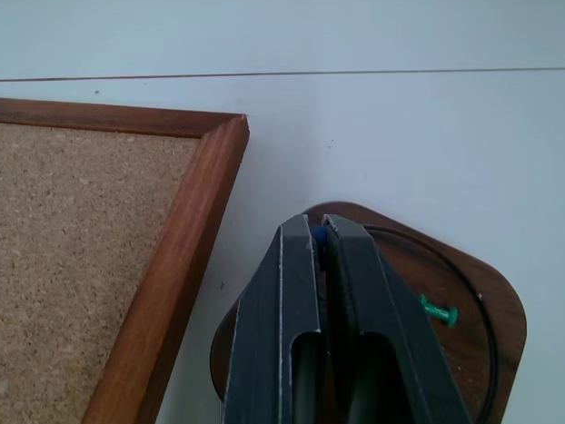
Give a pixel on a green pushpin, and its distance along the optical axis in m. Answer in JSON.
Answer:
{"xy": [440, 310], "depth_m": 0.120}

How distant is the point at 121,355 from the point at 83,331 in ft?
0.07

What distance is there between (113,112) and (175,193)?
0.240 feet

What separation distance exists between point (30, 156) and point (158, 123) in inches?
2.90

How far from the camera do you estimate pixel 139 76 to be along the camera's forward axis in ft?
0.74

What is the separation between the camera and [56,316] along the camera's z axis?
0.14 m

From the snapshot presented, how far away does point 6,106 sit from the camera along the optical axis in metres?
0.21

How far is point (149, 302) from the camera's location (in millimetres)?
132

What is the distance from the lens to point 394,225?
141mm

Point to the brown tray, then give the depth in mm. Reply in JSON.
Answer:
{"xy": [484, 307], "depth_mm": 121}

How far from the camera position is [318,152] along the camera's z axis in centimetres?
17.8

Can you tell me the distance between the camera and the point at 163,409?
0.385 feet

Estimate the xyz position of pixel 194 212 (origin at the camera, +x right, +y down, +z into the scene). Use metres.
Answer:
(-0.038, 0.000, 0.152)

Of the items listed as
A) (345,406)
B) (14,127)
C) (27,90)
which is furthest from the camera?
(27,90)

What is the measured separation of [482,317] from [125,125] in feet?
0.61

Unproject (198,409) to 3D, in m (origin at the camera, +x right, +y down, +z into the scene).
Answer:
(-0.028, 0.066, 0.118)

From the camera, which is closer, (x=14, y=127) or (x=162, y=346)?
(x=162, y=346)

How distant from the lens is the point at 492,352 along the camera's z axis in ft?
0.37

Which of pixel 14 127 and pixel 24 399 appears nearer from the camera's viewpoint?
pixel 24 399
